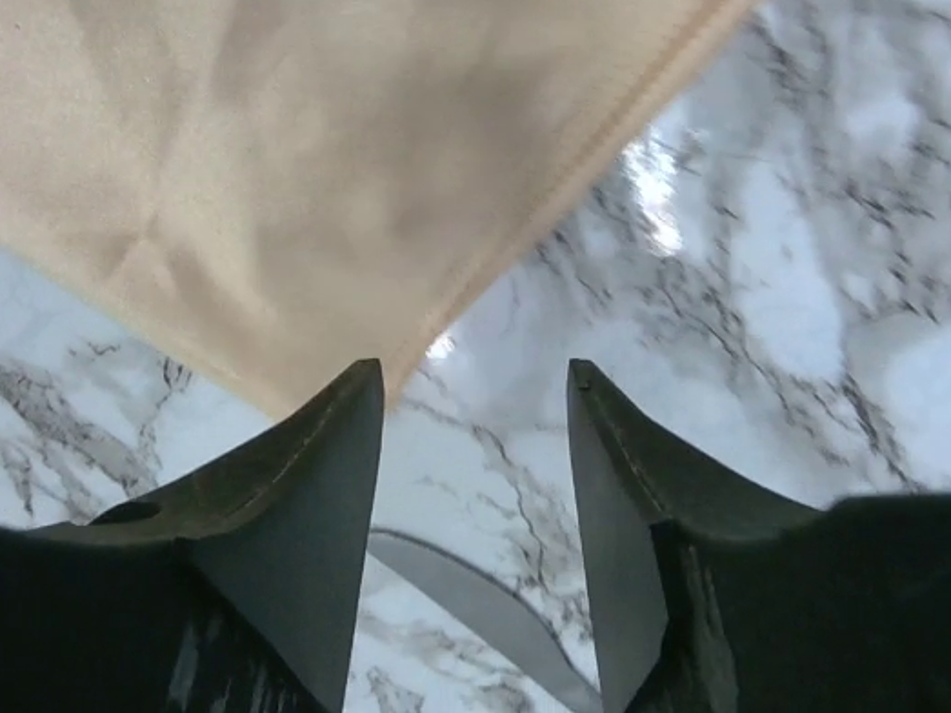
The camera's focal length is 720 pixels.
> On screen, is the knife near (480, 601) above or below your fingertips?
The knife near (480, 601) appears below the fingertips in the picture.
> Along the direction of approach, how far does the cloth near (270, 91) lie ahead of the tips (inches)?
The cloth near (270, 91): 2.3 in.
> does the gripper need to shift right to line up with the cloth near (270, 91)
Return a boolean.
False
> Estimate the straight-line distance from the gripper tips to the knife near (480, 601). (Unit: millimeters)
Distance is 139 mm.
